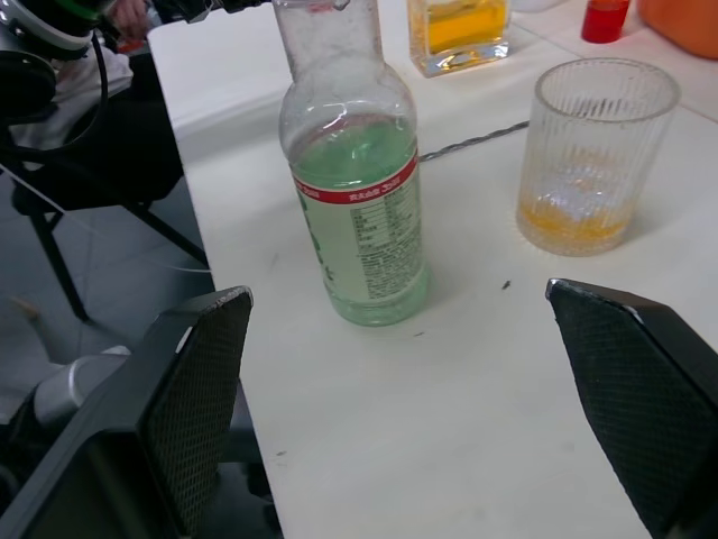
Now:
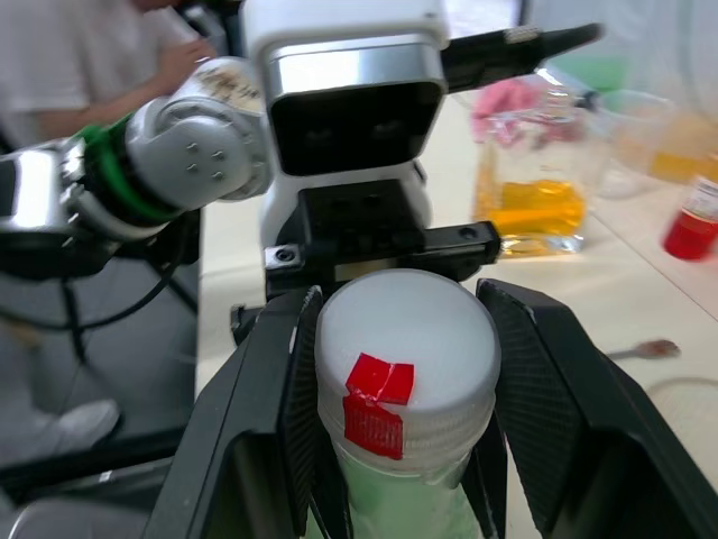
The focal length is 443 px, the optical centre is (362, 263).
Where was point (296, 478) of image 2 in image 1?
on the gripper
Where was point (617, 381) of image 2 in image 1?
on the gripper
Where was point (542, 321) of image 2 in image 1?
on the gripper
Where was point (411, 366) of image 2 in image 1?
out of view
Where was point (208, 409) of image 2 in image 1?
on the gripper
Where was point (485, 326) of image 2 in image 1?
out of view
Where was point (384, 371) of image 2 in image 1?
out of view
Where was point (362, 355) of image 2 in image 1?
out of view
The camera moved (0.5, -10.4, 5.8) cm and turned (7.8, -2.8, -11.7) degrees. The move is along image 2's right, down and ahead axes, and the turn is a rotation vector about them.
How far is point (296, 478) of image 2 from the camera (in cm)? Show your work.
Match in image 1: it moves with the camera, so can't triangulate
Depth ≈ 6.3 cm
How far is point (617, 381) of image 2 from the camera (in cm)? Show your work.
Match in image 1: it moves with the camera, so can't triangulate
Depth ≈ 6.3 cm
